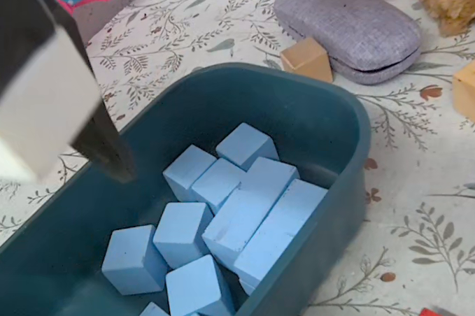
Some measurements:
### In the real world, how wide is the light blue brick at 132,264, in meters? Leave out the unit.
0.037

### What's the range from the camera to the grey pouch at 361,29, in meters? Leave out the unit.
0.353

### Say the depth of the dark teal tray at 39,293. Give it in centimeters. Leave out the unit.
30.5

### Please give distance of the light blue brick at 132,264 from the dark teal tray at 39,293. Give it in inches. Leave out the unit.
2.7

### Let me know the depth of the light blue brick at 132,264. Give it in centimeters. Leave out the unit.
29.1

